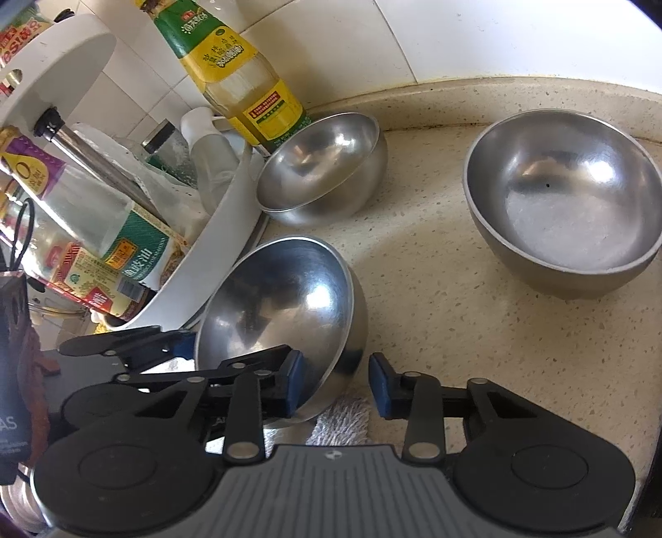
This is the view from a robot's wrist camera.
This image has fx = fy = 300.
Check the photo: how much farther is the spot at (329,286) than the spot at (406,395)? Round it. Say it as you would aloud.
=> Eight centimetres.
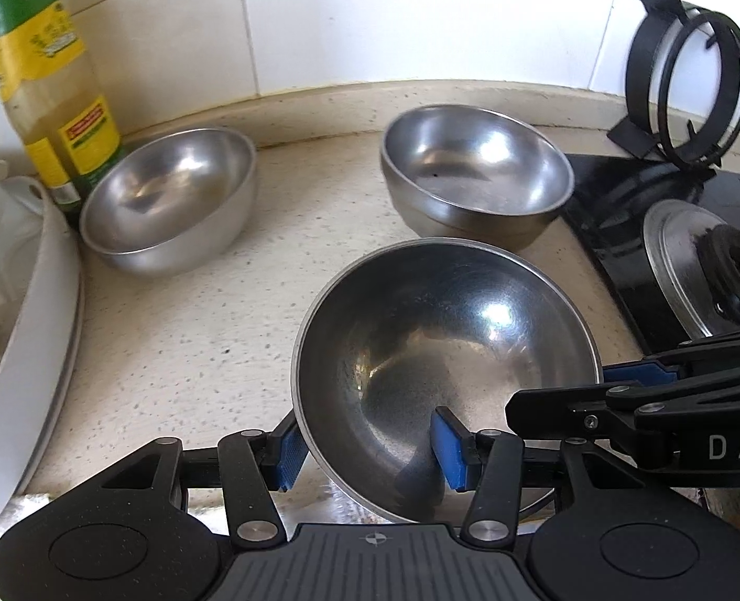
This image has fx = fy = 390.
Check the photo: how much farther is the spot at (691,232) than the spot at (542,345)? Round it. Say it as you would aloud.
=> Nine centimetres.
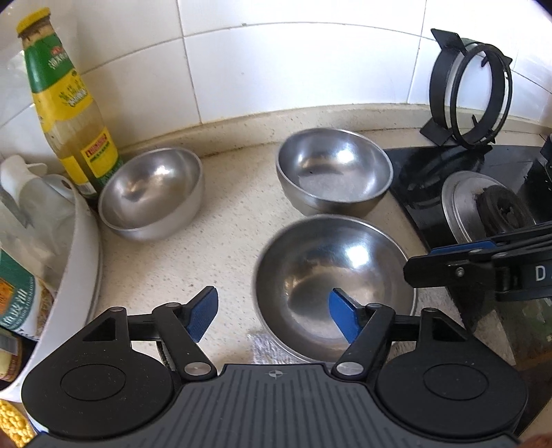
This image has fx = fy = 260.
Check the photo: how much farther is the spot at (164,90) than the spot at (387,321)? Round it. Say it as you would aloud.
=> Seventeen centimetres.
